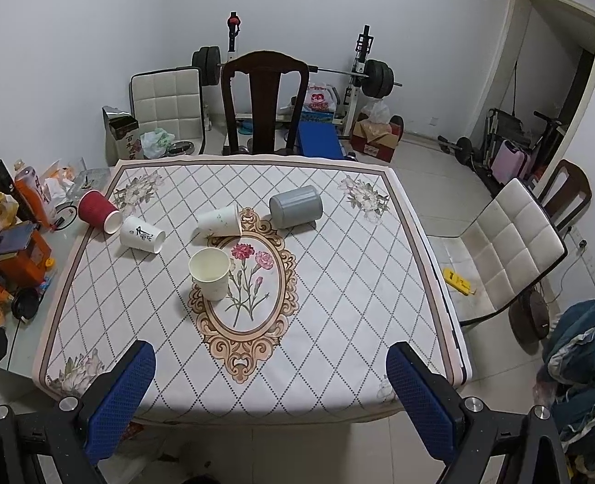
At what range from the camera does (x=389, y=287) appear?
0.583 meters

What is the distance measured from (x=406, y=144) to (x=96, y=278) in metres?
2.837

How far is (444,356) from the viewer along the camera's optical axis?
1.606 ft

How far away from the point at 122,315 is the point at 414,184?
7.251ft

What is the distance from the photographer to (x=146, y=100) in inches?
48.33

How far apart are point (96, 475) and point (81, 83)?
4.113 ft

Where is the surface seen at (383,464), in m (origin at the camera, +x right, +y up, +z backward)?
(0.382, -0.893, -0.853)

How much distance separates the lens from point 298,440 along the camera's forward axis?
905 mm

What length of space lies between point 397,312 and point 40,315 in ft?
2.577

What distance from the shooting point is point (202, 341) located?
0.455 meters

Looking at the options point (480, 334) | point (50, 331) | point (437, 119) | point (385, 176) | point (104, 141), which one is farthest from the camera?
point (437, 119)

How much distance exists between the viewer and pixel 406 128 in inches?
102.70

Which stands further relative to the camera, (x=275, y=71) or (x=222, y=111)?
(x=222, y=111)

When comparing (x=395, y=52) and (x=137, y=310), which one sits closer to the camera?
(x=137, y=310)

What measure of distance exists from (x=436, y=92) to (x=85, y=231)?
2.957 metres

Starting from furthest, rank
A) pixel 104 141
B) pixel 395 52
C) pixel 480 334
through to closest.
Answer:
1. pixel 395 52
2. pixel 480 334
3. pixel 104 141

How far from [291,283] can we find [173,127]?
1.260m

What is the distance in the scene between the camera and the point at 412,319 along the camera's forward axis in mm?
538

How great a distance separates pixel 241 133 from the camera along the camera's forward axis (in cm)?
235.0

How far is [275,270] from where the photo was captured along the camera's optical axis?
0.574m

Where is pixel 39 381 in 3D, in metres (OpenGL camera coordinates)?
(-0.499, -0.264, -0.323)

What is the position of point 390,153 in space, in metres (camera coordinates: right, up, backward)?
(0.793, 0.747, -2.213)

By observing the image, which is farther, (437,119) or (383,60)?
(437,119)
